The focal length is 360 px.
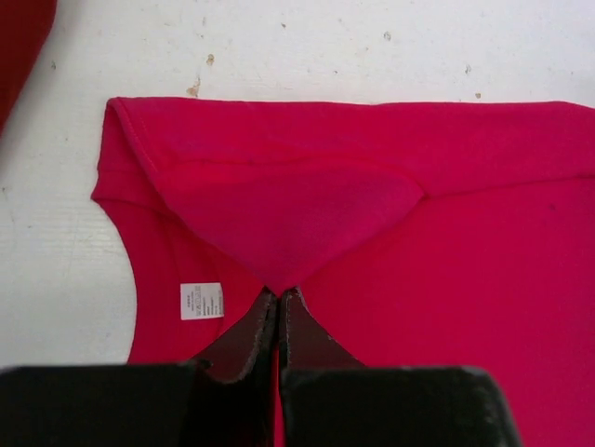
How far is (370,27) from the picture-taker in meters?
0.33

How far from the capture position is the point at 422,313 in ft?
1.00

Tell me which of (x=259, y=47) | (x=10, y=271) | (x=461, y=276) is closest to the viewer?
(x=10, y=271)

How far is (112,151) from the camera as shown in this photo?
24.9cm

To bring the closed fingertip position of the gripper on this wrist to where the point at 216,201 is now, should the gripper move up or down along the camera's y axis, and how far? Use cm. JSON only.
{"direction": "up", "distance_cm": 4.1}

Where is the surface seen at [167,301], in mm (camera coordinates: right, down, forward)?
(-94, 52, 250)

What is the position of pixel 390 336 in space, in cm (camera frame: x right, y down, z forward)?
(7.1, 9.0, 29.5)

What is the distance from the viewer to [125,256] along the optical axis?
247mm

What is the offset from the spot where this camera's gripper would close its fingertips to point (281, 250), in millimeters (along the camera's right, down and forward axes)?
(-6, -9, 85)

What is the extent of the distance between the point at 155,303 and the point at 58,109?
5.83 inches

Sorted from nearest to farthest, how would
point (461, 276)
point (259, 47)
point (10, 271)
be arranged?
point (10, 271)
point (259, 47)
point (461, 276)

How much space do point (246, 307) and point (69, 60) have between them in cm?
21.4

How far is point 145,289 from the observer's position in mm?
247

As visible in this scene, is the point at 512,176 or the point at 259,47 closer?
the point at 259,47

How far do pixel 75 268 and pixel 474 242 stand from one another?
323 mm

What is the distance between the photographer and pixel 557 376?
0.34m

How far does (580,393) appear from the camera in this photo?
34.6 cm

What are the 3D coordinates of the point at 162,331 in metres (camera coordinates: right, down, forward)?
(-0.097, 0.071, 0.247)

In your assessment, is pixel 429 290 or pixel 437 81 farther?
pixel 437 81

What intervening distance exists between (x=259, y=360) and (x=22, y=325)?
227 mm

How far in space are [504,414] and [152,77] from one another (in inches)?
11.64

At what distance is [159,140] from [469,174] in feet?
0.85

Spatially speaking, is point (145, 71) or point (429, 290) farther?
point (429, 290)

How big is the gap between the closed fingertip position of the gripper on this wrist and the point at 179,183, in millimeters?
135

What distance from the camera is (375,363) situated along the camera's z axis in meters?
0.29

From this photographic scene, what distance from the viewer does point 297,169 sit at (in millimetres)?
269

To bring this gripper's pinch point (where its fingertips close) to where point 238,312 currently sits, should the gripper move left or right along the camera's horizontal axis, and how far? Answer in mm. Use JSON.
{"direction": "left", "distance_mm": 39}
